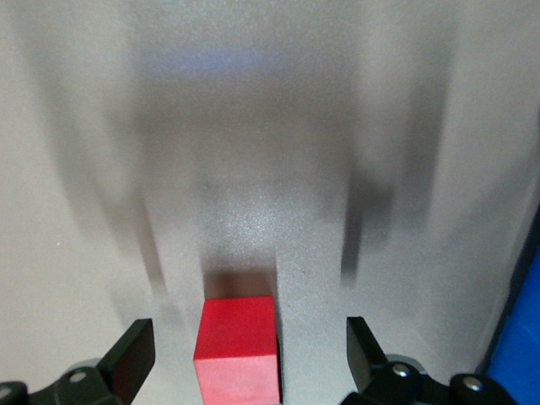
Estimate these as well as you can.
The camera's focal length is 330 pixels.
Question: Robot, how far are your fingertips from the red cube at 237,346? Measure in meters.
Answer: About 0.029 m.

